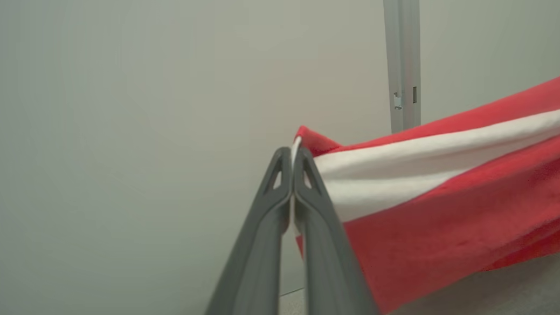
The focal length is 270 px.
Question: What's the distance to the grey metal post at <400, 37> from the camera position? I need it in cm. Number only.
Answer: 46.5

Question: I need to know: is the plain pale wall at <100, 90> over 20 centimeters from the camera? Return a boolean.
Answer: true

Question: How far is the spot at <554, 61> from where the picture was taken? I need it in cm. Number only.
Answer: 54.7

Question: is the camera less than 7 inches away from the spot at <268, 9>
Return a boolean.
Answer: false

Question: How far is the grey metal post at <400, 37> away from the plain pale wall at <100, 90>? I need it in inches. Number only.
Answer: 20.8

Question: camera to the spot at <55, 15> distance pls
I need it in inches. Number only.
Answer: 14.2

